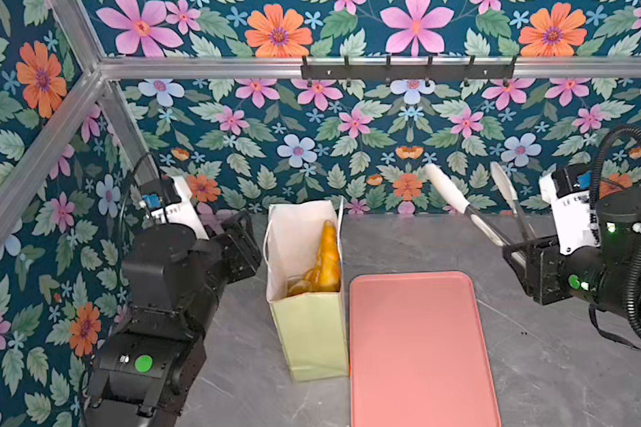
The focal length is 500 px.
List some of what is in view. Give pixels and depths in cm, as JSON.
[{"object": "pink silicone tray", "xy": [421, 368], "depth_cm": 97.2}, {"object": "black hook rail", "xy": [346, 72], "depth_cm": 93.7}]
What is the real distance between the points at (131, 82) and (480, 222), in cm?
77.4
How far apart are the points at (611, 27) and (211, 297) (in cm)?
84.2
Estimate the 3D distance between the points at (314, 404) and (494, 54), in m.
0.744
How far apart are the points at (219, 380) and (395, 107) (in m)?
0.651
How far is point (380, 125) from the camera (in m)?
1.068
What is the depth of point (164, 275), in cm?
45.1
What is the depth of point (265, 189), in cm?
121.0
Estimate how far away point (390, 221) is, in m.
1.230
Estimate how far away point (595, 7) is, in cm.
87.6
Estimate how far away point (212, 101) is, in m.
1.021
